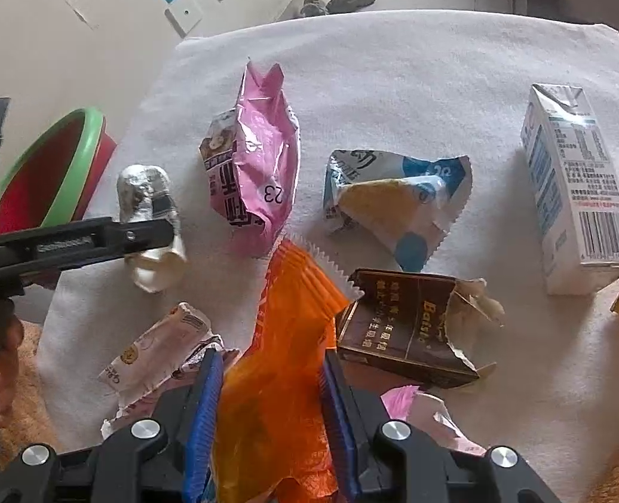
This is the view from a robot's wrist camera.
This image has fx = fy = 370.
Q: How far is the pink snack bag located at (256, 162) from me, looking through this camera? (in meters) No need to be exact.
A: 0.22 meters
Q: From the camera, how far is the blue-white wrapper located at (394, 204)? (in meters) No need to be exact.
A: 0.19 meters
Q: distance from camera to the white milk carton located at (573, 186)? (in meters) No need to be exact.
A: 0.15 meters
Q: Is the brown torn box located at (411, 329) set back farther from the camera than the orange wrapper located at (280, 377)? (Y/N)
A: Y
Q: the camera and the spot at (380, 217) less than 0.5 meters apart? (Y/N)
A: Y
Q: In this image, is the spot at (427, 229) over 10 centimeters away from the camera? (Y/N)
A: Y
